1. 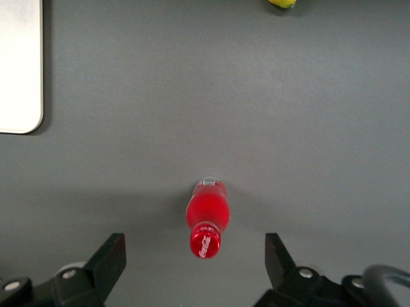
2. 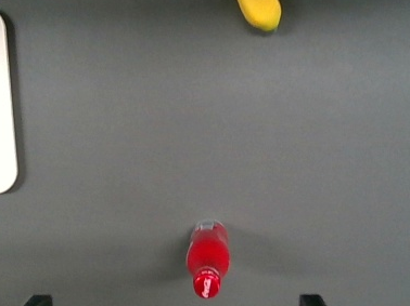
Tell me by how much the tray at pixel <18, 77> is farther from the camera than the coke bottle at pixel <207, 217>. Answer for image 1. 4.7 inches
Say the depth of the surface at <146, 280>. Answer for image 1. 16.1 inches
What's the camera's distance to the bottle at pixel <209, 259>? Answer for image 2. 19.0 inches
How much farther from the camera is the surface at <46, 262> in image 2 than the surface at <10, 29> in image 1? 9.2 inches
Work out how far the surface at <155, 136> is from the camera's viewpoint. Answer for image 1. 15.3 inches
